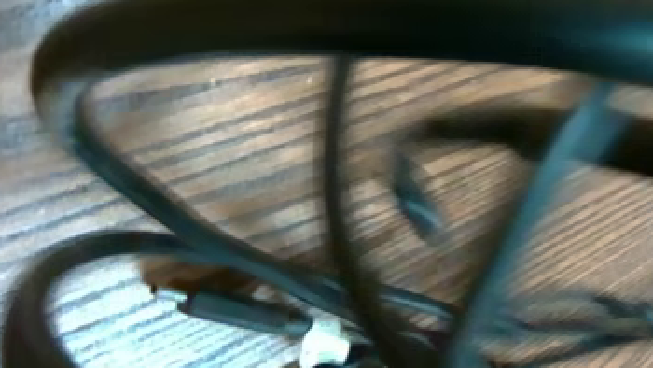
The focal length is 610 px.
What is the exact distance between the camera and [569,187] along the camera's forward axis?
19.3 centimetres

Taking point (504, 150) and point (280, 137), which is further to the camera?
point (504, 150)

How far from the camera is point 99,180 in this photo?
12.0 centimetres

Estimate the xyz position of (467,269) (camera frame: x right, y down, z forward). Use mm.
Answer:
(42, 25, 176)

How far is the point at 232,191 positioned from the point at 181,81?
0.084ft

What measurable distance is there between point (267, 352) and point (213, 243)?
0.033m

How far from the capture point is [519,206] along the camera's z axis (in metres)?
0.181

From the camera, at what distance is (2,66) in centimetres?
10.7

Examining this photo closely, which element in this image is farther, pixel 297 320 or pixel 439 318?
pixel 439 318

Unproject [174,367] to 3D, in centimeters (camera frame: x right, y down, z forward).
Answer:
(-3.3, 4.0, 13.8)

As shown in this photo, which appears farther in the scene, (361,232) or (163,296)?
(361,232)

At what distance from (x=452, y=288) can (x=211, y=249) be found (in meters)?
0.075

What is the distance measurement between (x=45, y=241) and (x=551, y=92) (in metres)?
0.134

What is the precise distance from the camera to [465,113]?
15.9 cm

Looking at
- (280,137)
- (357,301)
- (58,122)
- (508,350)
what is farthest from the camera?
(508,350)

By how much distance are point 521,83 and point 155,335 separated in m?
0.113

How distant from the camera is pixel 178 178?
0.416 feet

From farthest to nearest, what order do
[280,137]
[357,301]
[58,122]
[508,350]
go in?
[508,350] → [357,301] → [280,137] → [58,122]

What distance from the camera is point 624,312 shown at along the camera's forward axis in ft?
0.773

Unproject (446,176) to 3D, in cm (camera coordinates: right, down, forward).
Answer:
(3.3, -0.2, 16.2)

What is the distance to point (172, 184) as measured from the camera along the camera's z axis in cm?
12.7

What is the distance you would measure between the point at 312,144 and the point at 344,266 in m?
0.033

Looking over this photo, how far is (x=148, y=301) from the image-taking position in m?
0.131
